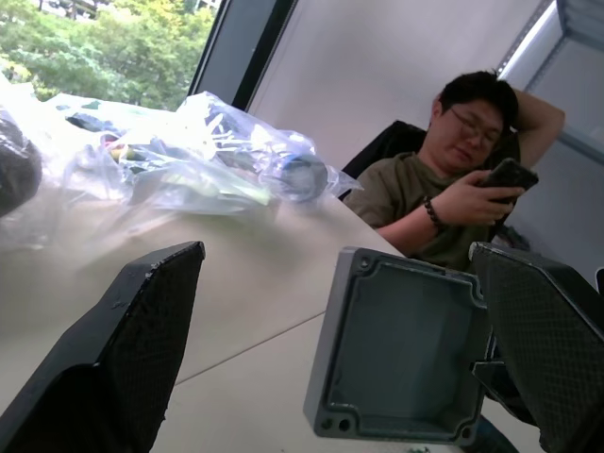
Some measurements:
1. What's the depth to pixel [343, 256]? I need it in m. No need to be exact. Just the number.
0.13
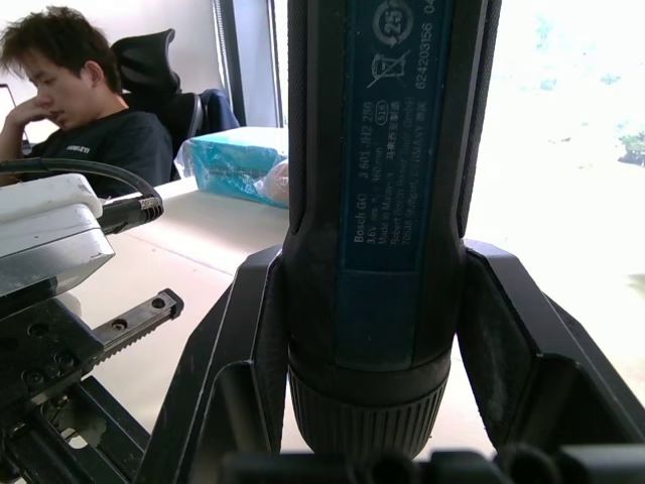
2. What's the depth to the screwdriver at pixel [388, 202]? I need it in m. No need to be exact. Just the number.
0.07
